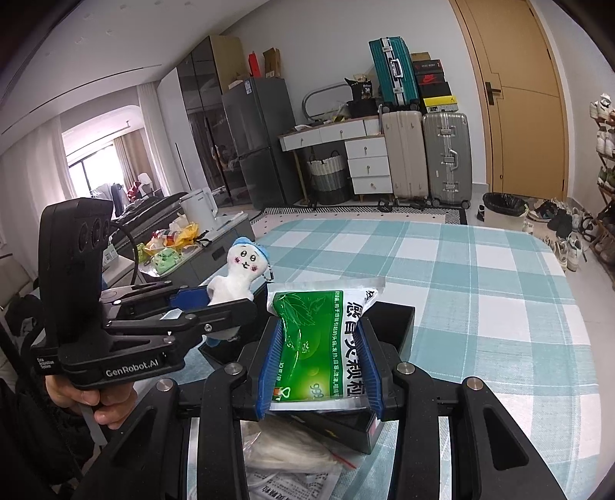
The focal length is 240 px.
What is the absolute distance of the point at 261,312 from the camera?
0.267 meters

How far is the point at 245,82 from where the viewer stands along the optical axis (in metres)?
1.658

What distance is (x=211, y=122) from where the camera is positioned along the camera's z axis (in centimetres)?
219.5

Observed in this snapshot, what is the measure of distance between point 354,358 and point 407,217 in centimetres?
163.1

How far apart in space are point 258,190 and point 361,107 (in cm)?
138.8

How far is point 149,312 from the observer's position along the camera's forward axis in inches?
6.08

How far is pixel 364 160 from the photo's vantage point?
68.10 inches

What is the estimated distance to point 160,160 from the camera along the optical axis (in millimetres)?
2687

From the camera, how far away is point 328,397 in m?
0.093

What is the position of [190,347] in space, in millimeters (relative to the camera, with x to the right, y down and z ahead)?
(-76, 48, 119)

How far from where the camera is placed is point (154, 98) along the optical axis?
2218 millimetres

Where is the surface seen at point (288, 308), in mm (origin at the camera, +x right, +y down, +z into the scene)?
(-16, 22, 123)

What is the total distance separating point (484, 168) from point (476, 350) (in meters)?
2.153

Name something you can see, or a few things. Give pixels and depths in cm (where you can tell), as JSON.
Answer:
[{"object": "green medicine packet", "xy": [319, 338], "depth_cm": 11.0}, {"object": "printed leaflet", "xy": [292, 484]}]

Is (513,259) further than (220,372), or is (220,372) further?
(513,259)

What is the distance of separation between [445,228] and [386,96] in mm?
1512

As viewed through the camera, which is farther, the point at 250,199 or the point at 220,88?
the point at 250,199

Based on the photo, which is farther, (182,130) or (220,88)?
(182,130)
